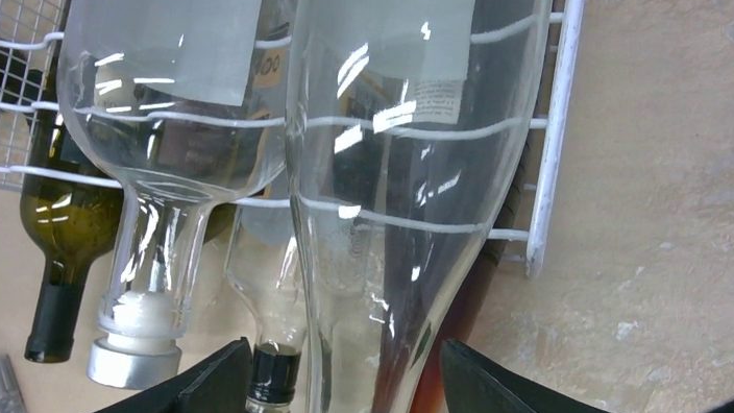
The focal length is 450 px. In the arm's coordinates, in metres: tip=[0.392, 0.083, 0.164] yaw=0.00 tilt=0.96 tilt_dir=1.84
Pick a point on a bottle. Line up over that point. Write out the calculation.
Bottle: pixel (459, 319)
Going straight down, the gripper lands at: (346, 350)
Error right in the image ≈ 0.025 m
Error up in the image ≈ 0.009 m
Image right, in the arm's axes = (cos(yaw), sin(yaw)) = (cos(0.00), sin(0.00)) = (1.000, 0.000)
Image up, in the arm's axes = (-sin(yaw), cos(yaw)) = (0.000, 1.000)
Move = error right * image right + error up * image up = 0.025 * (1.000, 0.000) + 0.009 * (0.000, 1.000) = (0.025, 0.009) m
Goal = tip + move = (0.392, 0.083) + (0.025, 0.009) = (0.417, 0.092) m
Distance to move = sqrt(0.025^2 + 0.009^2) = 0.027 m
Already lined up (within 0.02 m)? 0.027 >= 0.02, so no
